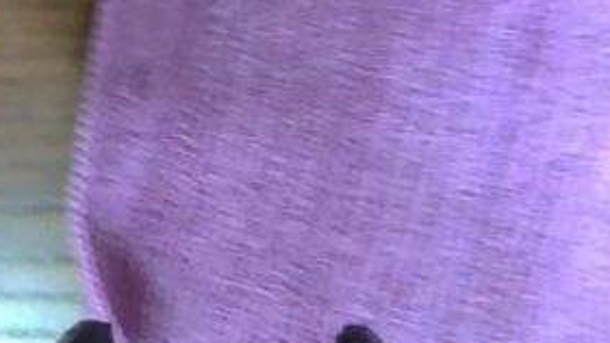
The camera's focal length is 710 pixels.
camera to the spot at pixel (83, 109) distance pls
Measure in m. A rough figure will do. 0.16 metres.
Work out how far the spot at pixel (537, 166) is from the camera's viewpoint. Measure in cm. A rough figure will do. 19 centimetres.
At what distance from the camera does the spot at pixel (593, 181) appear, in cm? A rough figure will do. 19 centimetres.
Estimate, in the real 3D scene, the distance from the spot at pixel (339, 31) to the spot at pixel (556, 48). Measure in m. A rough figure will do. 0.06 metres.
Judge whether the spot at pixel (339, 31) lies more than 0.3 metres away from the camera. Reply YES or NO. NO.
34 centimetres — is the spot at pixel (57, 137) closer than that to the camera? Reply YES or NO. YES.
